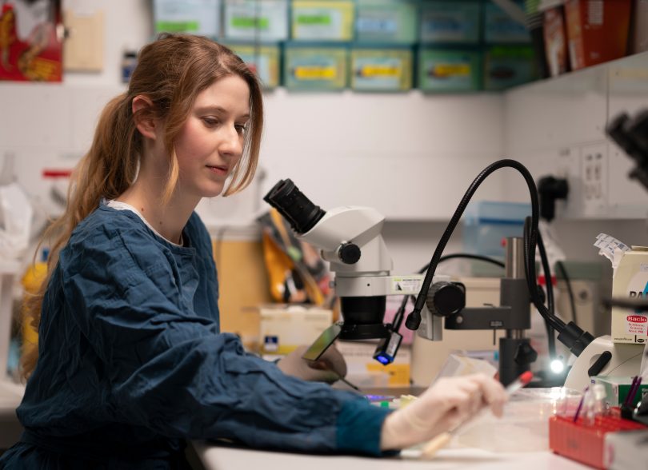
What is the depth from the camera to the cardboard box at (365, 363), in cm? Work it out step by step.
Edges: (339, 351), (410, 351)
Actual size across the view ≈ 19.7 cm
Size in the image = 410 − 339 = 71 px
Focal length ≈ 790 px
Distance = focal length × actual size ÷ size in the image = 790 × 19.7 ÷ 71 = 219.2 cm
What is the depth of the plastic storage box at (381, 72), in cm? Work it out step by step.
Edges: (350, 69), (412, 69)
Actual size across the view ≈ 25.6 cm
Size in the image = 412 − 350 = 62 px
Distance = focal length × actual size ÷ size in the image = 790 × 25.6 ÷ 62 = 326.2 cm
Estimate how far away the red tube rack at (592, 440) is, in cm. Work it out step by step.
Edges: (548, 447), (647, 427)
Actual size across the view ≈ 15.2 cm
Size in the image = √((647 − 548)² + (447 − 427)²) = 101 px
Distance = focal length × actual size ÷ size in the image = 790 × 15.2 ÷ 101 = 118.9 cm
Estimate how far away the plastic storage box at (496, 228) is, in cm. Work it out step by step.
Edges: (464, 214), (531, 214)
Actual size across the view ≈ 24.5 cm
Size in the image = 531 − 464 = 67 px
Distance = focal length × actual size ÷ size in the image = 790 × 24.5 ÷ 67 = 288.9 cm
